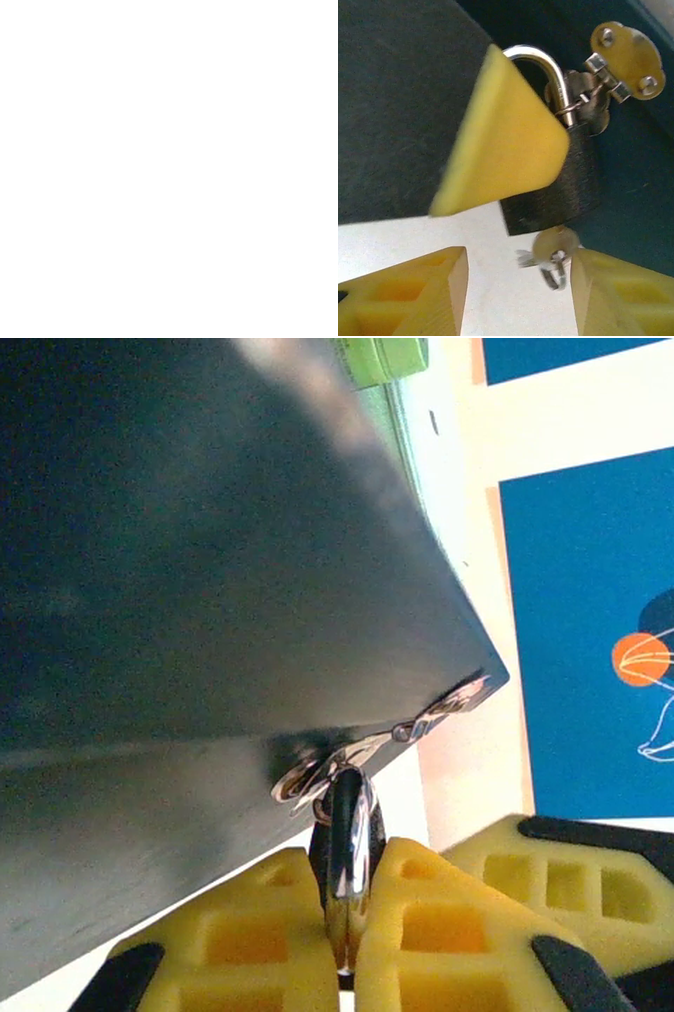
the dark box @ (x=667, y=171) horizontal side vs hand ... right
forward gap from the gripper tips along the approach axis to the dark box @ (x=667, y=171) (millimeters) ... 10
